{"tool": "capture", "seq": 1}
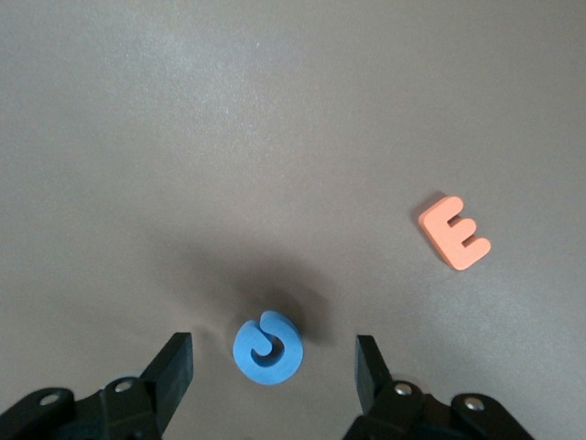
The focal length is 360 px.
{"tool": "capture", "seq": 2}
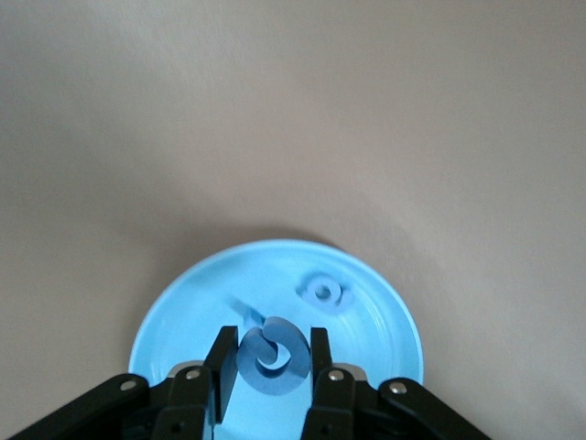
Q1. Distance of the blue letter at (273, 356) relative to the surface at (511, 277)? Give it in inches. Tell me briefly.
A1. roughly 8.2 inches

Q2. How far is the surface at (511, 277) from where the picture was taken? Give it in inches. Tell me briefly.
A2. Close to 10.6 inches.

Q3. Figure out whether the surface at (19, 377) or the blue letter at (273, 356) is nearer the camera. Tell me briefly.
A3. That's the blue letter at (273, 356).

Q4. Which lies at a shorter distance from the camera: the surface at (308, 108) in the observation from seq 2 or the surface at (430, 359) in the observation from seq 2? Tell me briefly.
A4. Should be the surface at (308, 108) in the observation from seq 2.

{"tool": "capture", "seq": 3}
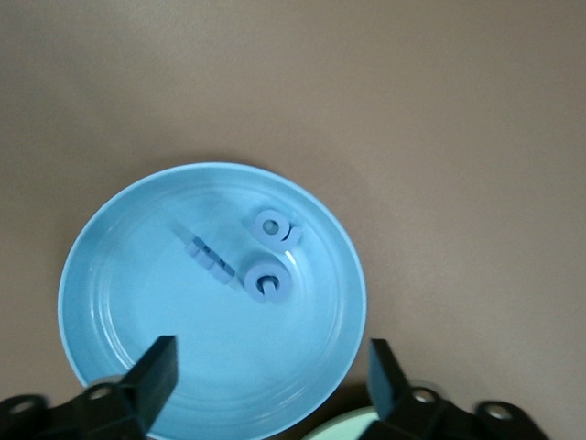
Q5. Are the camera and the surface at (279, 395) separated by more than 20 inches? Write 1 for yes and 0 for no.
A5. 0

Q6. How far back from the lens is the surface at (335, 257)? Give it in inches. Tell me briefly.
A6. I'd estimate 9.6 inches.

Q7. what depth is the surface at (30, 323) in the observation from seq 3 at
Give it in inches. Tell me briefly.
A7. 9.5 inches, roughly.

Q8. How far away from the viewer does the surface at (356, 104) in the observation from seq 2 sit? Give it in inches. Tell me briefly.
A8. 9.3 inches, roughly.

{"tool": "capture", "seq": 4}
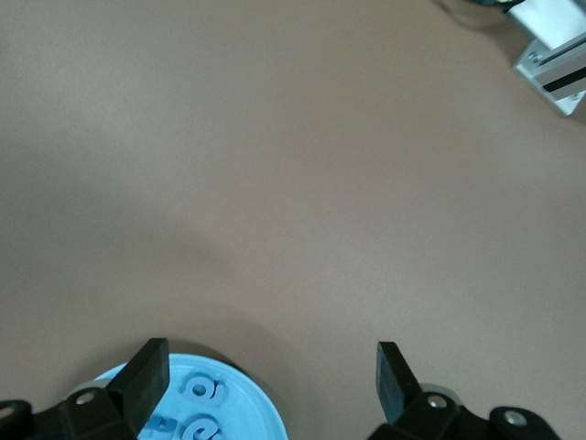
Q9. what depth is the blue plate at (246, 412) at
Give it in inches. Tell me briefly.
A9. That's 12.1 inches.

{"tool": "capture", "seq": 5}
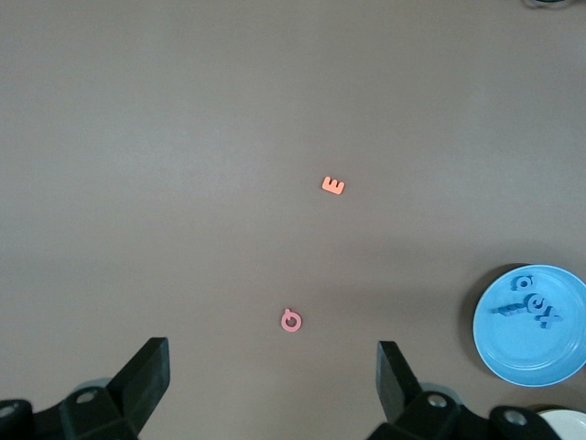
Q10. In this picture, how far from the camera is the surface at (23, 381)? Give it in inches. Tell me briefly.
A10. 23.6 inches.

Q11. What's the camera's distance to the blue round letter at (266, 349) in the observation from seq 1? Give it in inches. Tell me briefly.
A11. Close to 6.5 inches.

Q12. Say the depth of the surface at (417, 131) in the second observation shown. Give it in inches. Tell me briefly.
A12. It's roughly 9.6 inches from the lens.

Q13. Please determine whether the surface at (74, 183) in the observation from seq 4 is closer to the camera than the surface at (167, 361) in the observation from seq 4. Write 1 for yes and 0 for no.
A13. 0

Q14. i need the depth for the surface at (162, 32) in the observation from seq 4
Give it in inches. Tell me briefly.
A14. Approximately 12.1 inches.

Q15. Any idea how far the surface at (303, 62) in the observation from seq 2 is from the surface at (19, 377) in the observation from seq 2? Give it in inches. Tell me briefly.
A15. Looks like 11.3 inches.

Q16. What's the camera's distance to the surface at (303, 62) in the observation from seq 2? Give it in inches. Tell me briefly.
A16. Around 9.0 inches.

